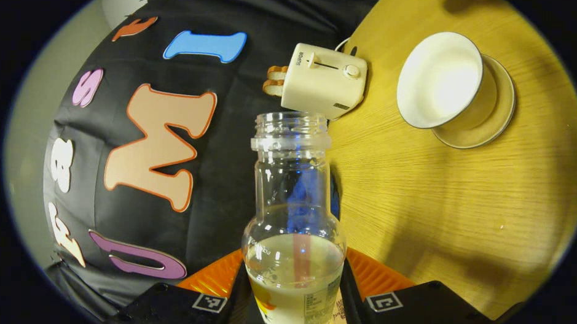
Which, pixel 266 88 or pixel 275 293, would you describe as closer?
pixel 275 293

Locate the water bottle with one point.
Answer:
(293, 231)

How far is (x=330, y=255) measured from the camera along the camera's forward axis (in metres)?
0.09

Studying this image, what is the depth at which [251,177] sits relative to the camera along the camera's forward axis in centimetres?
50.1

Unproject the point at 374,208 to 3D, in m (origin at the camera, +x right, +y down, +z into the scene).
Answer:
(0.110, 0.068, 0.229)

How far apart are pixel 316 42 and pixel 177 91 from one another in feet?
1.48

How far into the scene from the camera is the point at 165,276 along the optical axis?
0.42 m

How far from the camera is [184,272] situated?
0.44 m

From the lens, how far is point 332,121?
1.700 feet

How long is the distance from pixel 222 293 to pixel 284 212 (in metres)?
0.06

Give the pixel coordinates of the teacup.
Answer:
(442, 88)

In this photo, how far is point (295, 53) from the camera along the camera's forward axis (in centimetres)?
30.3

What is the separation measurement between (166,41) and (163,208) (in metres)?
0.61

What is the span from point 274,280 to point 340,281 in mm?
43

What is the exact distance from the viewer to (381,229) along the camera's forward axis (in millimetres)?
197

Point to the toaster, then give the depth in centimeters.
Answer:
(324, 80), 31.7 centimeters

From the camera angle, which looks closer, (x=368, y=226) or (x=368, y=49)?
(x=368, y=226)

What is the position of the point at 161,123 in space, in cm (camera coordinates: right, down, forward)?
(-34.5, -12.1, 44.7)

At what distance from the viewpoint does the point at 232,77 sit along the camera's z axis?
19.36 inches

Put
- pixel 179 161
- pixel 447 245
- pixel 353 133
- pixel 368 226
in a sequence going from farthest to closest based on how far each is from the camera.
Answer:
pixel 179 161
pixel 353 133
pixel 368 226
pixel 447 245
